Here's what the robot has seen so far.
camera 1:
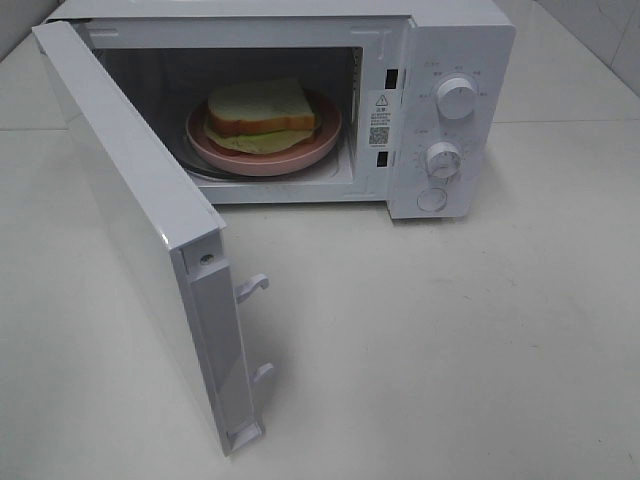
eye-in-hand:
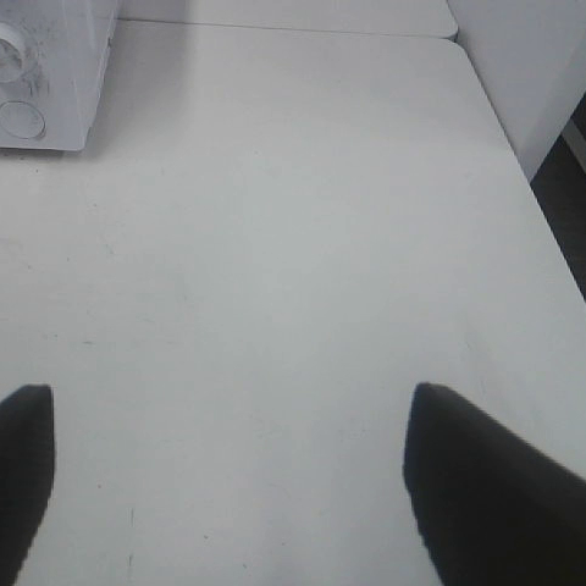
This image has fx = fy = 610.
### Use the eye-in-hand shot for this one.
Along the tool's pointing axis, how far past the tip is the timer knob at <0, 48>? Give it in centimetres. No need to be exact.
35

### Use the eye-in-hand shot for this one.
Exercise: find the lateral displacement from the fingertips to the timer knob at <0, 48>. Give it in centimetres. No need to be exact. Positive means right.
-15

